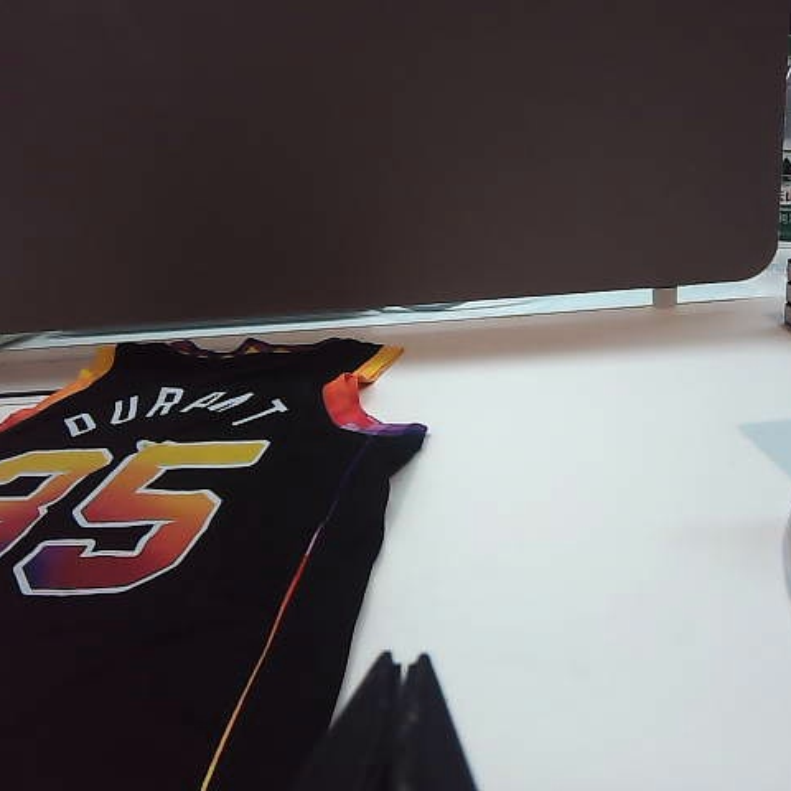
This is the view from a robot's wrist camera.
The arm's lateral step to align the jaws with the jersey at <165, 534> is 185 mm left.
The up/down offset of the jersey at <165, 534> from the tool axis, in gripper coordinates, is 225 mm down.
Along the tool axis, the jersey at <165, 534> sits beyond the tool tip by 273 mm.
